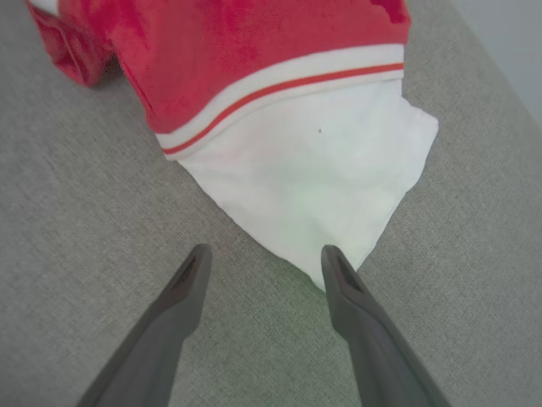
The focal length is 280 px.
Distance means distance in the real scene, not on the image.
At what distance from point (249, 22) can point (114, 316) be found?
0.510 feet

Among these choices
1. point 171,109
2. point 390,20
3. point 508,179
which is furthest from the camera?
point 508,179

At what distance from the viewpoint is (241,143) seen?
15.3 centimetres

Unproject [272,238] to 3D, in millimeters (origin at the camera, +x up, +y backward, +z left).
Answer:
(-19, -156, -1)

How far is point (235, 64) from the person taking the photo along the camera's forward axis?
0.456 feet

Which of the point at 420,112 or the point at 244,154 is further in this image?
the point at 420,112

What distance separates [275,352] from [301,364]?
17mm

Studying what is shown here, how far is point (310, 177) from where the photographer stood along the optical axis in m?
0.160

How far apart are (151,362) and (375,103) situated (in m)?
0.170

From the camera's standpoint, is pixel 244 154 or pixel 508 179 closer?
pixel 244 154

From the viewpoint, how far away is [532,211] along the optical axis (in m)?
0.224

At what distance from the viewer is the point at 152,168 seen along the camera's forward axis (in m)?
0.148

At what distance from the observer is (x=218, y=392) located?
0.139 meters

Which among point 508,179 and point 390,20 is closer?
point 390,20

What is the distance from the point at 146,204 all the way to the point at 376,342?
0.125 m

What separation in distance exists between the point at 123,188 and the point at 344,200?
0.122 m

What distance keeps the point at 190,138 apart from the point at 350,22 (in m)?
0.100

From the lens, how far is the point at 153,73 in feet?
0.369

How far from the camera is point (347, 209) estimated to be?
16.7 cm

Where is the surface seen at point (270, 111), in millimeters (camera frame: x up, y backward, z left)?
(50, -154, 1)

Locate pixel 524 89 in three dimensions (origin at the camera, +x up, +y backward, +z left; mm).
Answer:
(116, -289, -258)

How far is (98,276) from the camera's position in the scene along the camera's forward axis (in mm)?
135

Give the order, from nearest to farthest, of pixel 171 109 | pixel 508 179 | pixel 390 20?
pixel 171 109
pixel 390 20
pixel 508 179
